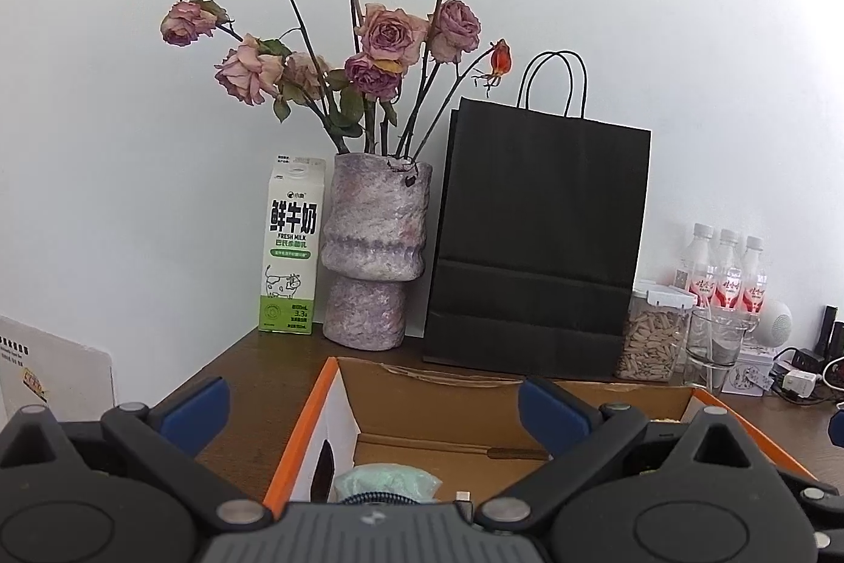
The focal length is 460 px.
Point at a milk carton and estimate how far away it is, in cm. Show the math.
Position in the image: (292, 224)
Edges: (283, 331), (298, 157)
Apparent size = √((298 - 283)² + (331 - 157)²) = 175 px
Real size ≈ 23.1 cm
Depth = focal length × real size / apparent size = 460 × 23.1 / 175 = 60.7 cm
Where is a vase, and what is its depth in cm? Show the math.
Position in the image: (373, 234)
Edges: (365, 349), (380, 156)
Apparent size = √((380 - 365)² + (349 - 156)²) = 194 px
Real size ≈ 24.0 cm
Depth = focal length × real size / apparent size = 460 × 24.0 / 194 = 56.9 cm
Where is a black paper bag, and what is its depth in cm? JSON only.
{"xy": [542, 210], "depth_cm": 52.1}
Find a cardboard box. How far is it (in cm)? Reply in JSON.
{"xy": [454, 427], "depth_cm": 34.6}
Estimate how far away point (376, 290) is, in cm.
56.1
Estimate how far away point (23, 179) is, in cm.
73.9
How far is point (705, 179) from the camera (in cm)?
57.0
